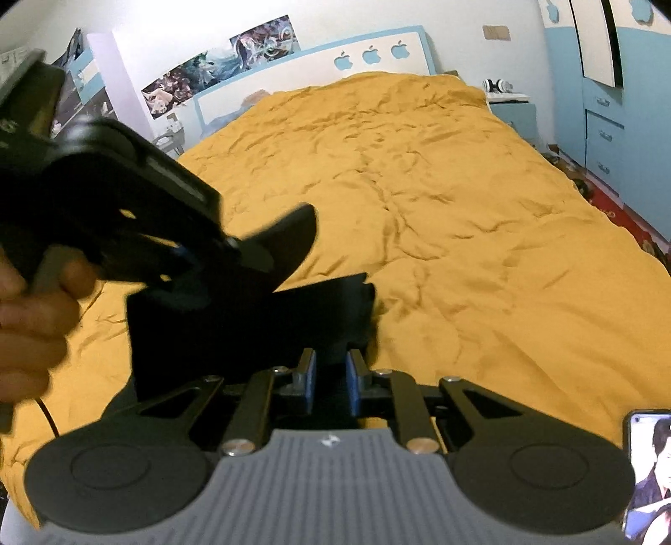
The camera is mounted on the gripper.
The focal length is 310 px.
The scene depth at the surface at (525, 368) is 18.5 cm.
The estimated depth of the bedspread @ (461, 210) from the camera is 39.4 cm.
Along the camera's viewing axis, the surface at (550, 134) is 153.5 cm out.
From the lens, the surface at (511, 131) is about 71.6 cm away.
In this photo, of the surface at (325, 89) and the surface at (305, 148), the one closer to the camera is the surface at (305, 148).
The nearer to the camera, of the surface at (376, 108) and the surface at (496, 70), is the surface at (376, 108).
